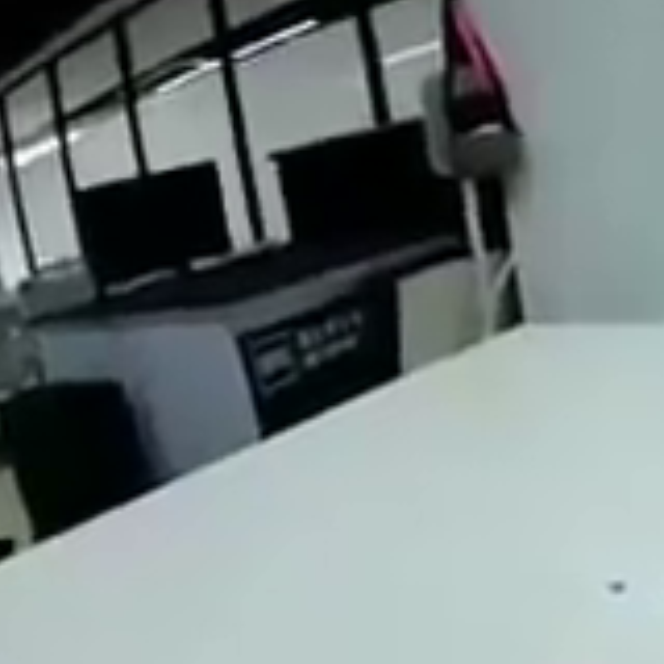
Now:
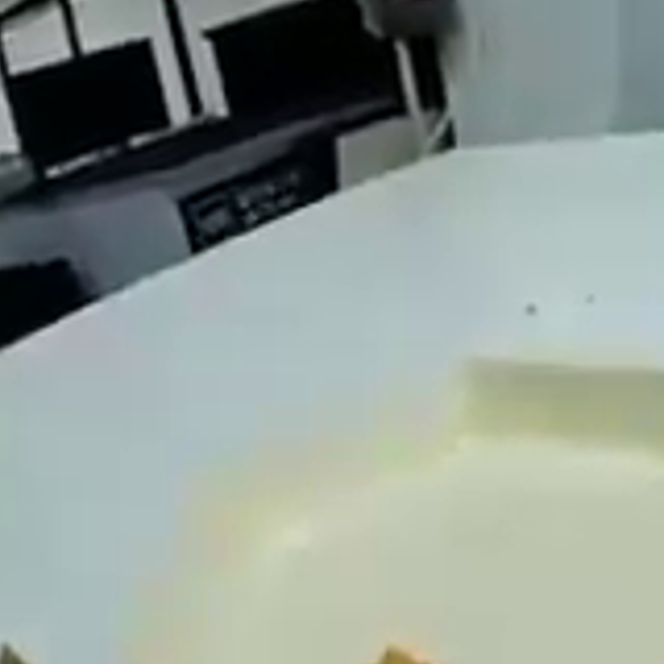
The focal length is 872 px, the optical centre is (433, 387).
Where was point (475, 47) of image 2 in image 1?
[540, 187]
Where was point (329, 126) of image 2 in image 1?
[393, 266]
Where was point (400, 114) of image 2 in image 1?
[464, 255]
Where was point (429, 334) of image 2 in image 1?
[510, 599]
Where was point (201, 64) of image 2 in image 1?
[265, 187]
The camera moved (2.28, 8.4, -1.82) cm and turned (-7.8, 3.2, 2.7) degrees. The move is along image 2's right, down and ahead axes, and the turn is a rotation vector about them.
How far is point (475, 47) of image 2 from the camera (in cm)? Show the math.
Same point in image 1: (540, 187)
Lens distortion: too large to triangulate
Depth ≈ 255.4 cm
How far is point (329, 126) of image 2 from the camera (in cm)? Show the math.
Same point in image 1: (393, 266)
Lens distortion: too large to triangulate
Depth ≈ 246.5 cm
